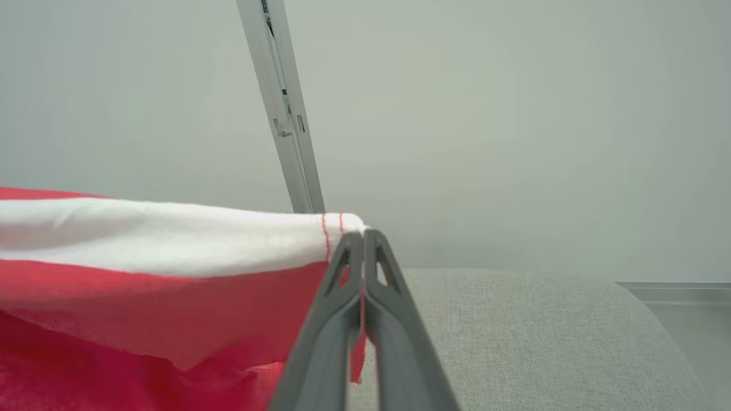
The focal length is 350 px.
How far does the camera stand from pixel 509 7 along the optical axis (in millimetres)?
567

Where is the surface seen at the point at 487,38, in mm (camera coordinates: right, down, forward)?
(201, -274, 594)

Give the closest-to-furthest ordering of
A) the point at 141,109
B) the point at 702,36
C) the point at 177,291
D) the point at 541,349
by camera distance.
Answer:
the point at 177,291, the point at 541,349, the point at 702,36, the point at 141,109

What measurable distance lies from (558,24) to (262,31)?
48.9 centimetres

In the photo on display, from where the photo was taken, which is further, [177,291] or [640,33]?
[640,33]

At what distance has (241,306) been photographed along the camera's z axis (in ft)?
0.493

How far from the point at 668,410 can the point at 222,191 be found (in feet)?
2.598

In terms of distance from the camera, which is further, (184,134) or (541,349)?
(184,134)

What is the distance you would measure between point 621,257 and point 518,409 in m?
0.645

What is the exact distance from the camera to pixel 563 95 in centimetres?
62.8

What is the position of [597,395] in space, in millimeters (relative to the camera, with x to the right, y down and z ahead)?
(216, 177, 327)

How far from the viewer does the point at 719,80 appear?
23.14 inches

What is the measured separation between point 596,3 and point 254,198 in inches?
28.20

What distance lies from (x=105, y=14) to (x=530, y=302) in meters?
0.830

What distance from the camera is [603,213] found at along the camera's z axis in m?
0.741

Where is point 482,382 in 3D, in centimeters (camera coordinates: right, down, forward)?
(11.3, 17.1, 34.0)

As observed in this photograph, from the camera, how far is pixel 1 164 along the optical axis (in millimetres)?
790

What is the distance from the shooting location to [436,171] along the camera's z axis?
72.9 cm

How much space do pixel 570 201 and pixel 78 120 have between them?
1045mm

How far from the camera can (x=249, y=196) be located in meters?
0.789

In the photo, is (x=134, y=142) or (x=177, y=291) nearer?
(x=177, y=291)

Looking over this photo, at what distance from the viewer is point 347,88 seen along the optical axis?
0.657 meters

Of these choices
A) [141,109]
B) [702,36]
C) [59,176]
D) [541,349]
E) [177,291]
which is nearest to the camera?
[177,291]
